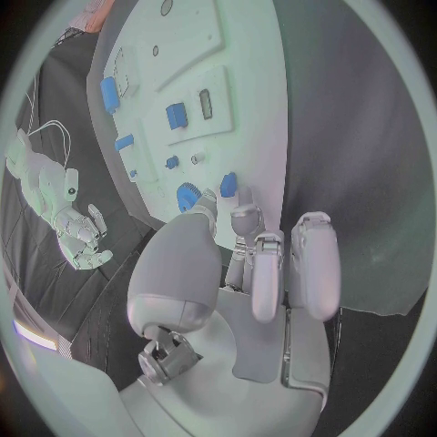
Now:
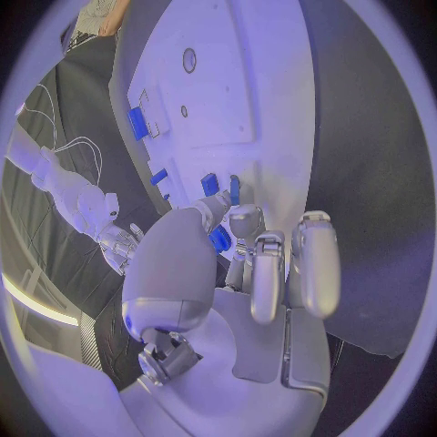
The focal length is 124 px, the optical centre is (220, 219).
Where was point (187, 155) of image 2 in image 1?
[154, 103]
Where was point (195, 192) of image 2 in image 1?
[161, 150]
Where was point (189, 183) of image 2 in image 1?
[156, 140]
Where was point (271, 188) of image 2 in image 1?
[246, 93]
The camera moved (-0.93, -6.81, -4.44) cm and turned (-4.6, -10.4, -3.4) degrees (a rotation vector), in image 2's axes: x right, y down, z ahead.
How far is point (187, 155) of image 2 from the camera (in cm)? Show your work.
Match in image 1: (154, 103)
Lens distortion: too large to triangulate
Depth by eye ≈ 18.1 cm
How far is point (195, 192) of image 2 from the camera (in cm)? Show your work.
Match in image 1: (161, 150)
Lens distortion: too large to triangulate
Depth by eye ≈ 22.6 cm
